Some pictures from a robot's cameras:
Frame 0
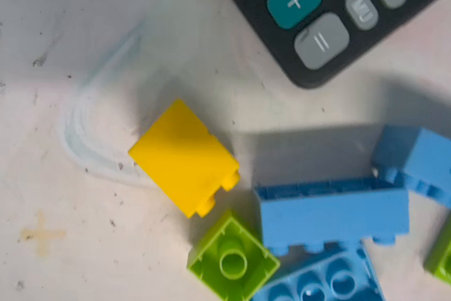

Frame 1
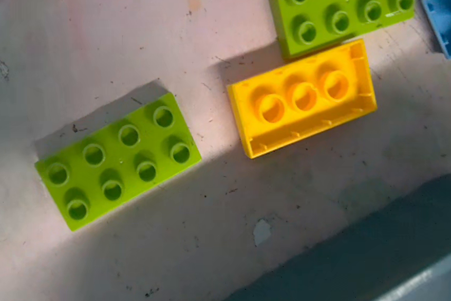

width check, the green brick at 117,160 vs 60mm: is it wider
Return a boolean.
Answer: False
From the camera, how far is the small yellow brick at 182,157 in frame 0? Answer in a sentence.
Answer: Looking through the camera, the small yellow brick at 182,157 in frame 0 is about 154mm away.
